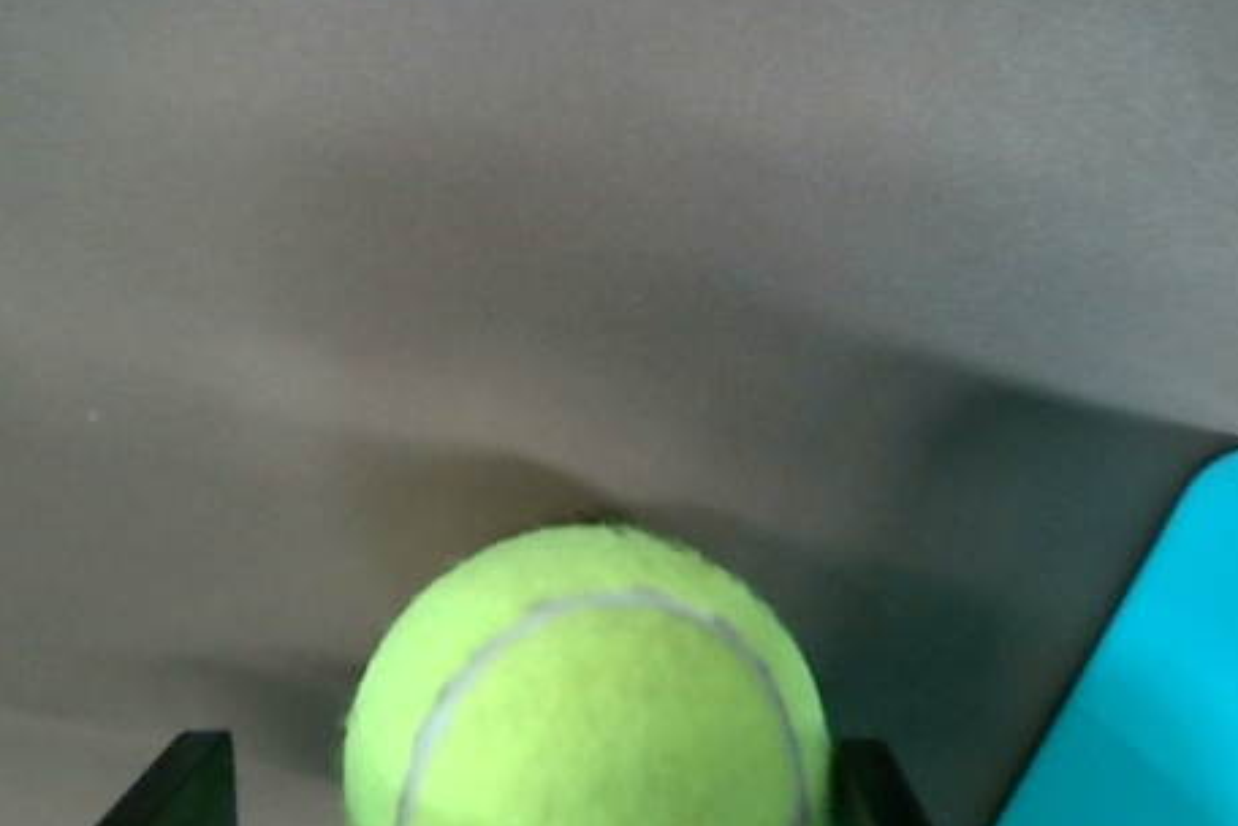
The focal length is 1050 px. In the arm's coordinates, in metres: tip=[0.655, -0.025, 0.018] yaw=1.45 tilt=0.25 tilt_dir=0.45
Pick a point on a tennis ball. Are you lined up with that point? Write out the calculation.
Tennis ball: pixel (590, 737)
Spot straight below the gripper: (542, 764)
Gap right in the picture ≈ 0.004 m
Gap up in the picture ≈ 0.028 m
Picture right, in the arm's axes = (cos(yaw), sin(yaw)) = (cos(1.45), sin(1.45)) = (0.121, 0.993)
Picture up, in the arm's axes = (-sin(yaw), cos(yaw)) = (-0.993, 0.121)
Move = gap right × picture right + gap up × picture up = 0.004 × (0.121, 0.993) + 0.028 × (-0.993, 0.121) = (-0.027, 0.007) m
Goal = tip + move = (0.655, -0.025) + (-0.027, 0.007) = (0.628, -0.018) m
Distance to move = √((-0.027)² + 0.007²) = 0.028 m
Lined up (within 0.02 m)? 0.028 ≥ 0.02, so no
